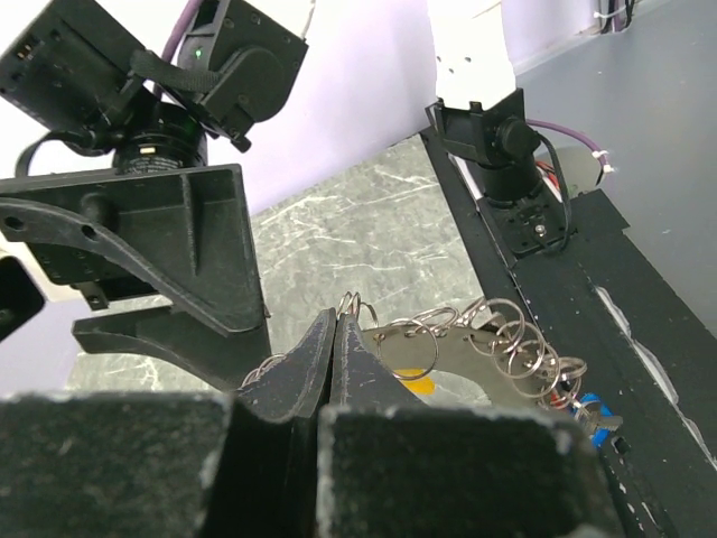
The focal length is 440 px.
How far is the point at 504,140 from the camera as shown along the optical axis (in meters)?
0.427

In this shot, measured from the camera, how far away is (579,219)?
0.470m

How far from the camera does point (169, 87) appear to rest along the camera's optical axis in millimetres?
257

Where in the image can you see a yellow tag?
[417,386]

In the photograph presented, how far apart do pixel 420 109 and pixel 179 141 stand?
58.6 centimetres

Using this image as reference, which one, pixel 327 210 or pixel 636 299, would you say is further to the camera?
pixel 327 210

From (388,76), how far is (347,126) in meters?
0.106

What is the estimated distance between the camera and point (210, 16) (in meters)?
0.257

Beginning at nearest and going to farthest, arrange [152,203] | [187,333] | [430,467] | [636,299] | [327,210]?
[430,467]
[152,203]
[187,333]
[636,299]
[327,210]

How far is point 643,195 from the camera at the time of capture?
0.454 metres

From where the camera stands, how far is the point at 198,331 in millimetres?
224

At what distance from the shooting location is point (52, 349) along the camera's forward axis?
2.479 feet

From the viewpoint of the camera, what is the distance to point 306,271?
0.637 meters

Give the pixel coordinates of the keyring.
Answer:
(493, 336)

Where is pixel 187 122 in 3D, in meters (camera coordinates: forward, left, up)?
(0.269, 0.104, 0.092)

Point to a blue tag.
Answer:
[594, 417]

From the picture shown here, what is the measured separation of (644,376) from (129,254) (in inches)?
14.99

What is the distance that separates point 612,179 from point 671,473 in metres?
0.308

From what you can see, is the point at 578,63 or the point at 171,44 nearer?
the point at 171,44

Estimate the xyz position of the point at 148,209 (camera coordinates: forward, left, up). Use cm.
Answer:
(19.2, 9.2, 2.8)
